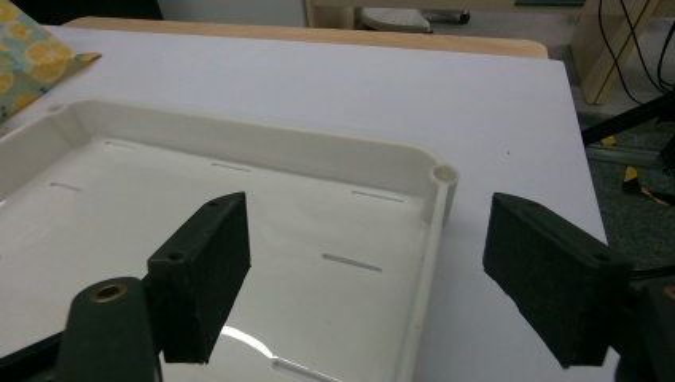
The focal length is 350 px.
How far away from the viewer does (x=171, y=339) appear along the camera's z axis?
0.070m

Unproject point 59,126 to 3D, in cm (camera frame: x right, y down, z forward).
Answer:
(-22.9, -5.3, 28.4)

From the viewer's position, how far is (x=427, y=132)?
28.1 centimetres

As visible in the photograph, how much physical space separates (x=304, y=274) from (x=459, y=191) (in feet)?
0.385

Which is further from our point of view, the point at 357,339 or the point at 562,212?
the point at 562,212

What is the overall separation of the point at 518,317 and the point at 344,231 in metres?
0.103

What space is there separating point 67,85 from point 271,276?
0.384 meters

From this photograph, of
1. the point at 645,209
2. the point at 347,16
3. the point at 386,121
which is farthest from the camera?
the point at 347,16

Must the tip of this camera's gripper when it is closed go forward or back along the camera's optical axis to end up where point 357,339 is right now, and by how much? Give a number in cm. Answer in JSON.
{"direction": "forward", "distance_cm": 5.4}

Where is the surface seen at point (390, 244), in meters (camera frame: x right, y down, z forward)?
(0.032, 0.032, 0.204)

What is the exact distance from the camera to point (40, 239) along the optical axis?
229 mm

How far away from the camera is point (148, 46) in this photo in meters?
0.465

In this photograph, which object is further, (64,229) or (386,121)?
(386,121)

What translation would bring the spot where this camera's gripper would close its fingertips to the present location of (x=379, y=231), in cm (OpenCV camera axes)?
(1.7, 1.8, 9.9)

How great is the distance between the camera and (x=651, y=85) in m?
1.228

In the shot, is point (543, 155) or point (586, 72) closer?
point (543, 155)

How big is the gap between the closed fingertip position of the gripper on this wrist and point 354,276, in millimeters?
89

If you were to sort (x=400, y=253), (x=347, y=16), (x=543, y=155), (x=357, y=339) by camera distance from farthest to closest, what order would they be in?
(x=347, y=16) > (x=543, y=155) > (x=400, y=253) > (x=357, y=339)

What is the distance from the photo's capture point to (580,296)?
0.220 ft

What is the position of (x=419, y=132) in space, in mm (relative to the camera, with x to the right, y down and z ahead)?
(67, -47, 282)

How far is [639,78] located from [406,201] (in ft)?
4.911

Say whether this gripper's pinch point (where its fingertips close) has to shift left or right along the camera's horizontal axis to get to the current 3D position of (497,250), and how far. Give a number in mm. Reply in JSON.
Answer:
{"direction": "right", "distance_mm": 34}

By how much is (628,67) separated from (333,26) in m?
1.210

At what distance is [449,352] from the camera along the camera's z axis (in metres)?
0.161

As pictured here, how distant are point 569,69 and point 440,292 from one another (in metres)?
1.716

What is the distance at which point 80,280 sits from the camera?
0.665 feet

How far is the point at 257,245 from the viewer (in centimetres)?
21.2
